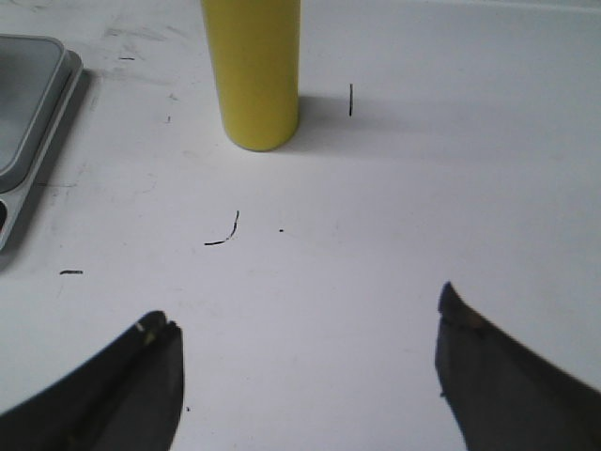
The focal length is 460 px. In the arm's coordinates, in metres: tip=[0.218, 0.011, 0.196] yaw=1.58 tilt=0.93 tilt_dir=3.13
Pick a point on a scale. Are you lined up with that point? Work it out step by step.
Scale: pixel (40, 72)
Spot straight below the gripper: (304, 439)
Gap right in the picture ≈ -0.203 m
Gap up in the picture ≈ 0.260 m
Picture right, in the arm's axes = (cos(yaw), sin(yaw)) = (cos(1.58), sin(1.58)) = (-0.009, 1.000)
Picture up, in the arm's axes = (-sin(yaw), cos(yaw)) = (-1.000, -0.009)
Move = gap right * picture right + gap up * picture up = -0.203 * (-0.009, 1.000) + 0.260 * (-1.000, -0.009) = (-0.258, -0.205) m
New position = tip + move = (0.218, 0.011) + (-0.258, -0.205) = (-0.040, -0.194) m
Distance to move = sqrt((-0.258)^2 + (-0.205)^2) = 0.330 m
Lined up (within 0.02 m)? 0.330 >= 0.02, so no
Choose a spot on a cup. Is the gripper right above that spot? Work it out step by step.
Cup: pixel (254, 35)
Spot straight below the gripper: (304, 439)
Gap right in the picture ≈ -0.026 m
Gap up in the picture ≈ 0.205 m
Picture right, in the arm's axes = (cos(yaw), sin(yaw)) = (cos(1.58), sin(1.58)) = (-0.009, 1.000)
Picture up, in the arm's axes = (-sin(yaw), cos(yaw)) = (-1.000, -0.009)
Move = gap right * picture right + gap up * picture up = -0.026 * (-0.009, 1.000) + 0.205 * (-1.000, -0.009) = (-0.205, -0.028) m
New position = tip + move = (0.218, 0.011) + (-0.205, -0.028) = (0.013, -0.017) m
Distance to move = sqrt((-0.205)^2 + (-0.028)^2) = 0.207 m
Lined up (within 0.02 m)? 0.207 >= 0.02, so no
